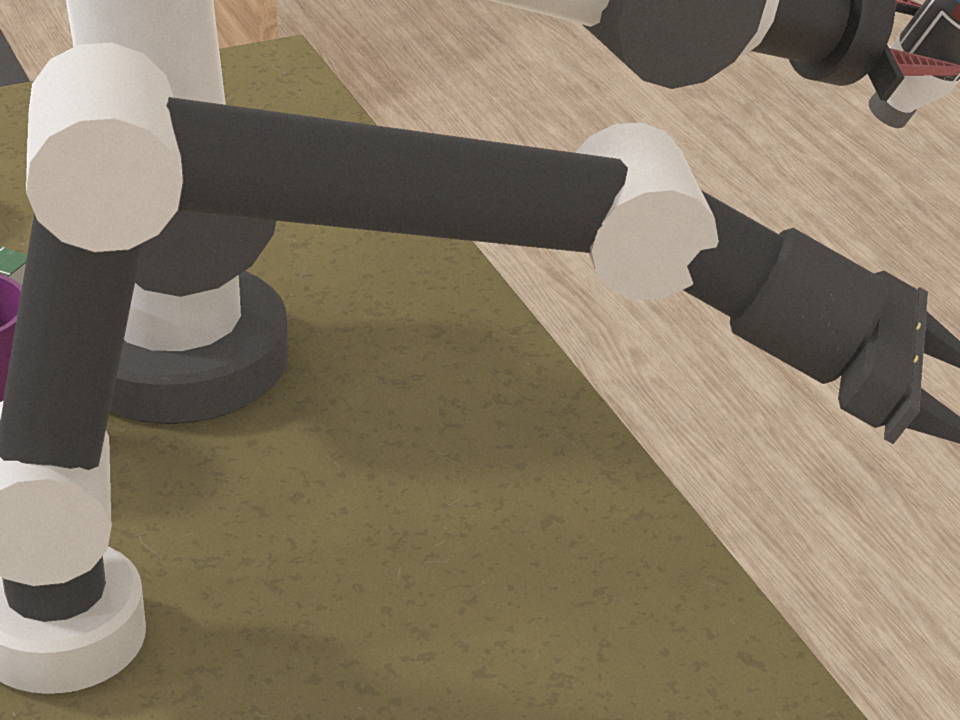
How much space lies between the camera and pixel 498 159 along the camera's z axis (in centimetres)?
96.6

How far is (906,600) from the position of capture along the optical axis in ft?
8.148

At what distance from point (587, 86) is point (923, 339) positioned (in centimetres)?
256.0

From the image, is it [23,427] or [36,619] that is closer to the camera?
[23,427]

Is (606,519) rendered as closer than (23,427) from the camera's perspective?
No

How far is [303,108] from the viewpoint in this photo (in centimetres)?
149.8

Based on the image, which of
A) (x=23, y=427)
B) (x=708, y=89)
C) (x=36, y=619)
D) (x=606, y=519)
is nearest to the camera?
(x=23, y=427)

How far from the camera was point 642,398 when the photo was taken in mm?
2814

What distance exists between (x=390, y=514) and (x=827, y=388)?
1805 mm

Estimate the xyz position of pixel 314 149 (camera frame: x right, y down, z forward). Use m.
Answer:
(-0.074, -0.094, 0.907)

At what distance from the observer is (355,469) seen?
1150 millimetres

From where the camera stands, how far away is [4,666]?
99.2 cm

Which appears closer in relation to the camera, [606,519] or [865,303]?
[865,303]

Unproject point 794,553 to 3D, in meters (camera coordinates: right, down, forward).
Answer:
(0.393, 0.242, 2.551)

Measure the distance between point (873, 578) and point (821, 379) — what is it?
153.2 cm

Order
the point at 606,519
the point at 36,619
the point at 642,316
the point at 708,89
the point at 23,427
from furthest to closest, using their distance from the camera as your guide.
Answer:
the point at 708,89 > the point at 642,316 > the point at 606,519 > the point at 36,619 > the point at 23,427

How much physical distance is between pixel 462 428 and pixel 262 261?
0.722ft

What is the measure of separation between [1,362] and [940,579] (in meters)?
1.664

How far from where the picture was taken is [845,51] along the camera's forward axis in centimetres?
127.6

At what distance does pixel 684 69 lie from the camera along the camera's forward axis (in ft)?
4.002

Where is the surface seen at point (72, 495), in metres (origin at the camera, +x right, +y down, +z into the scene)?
(-0.187, 0.062, 0.937)

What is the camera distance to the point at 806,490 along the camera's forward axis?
265.5 centimetres

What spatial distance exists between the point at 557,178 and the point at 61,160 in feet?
0.833
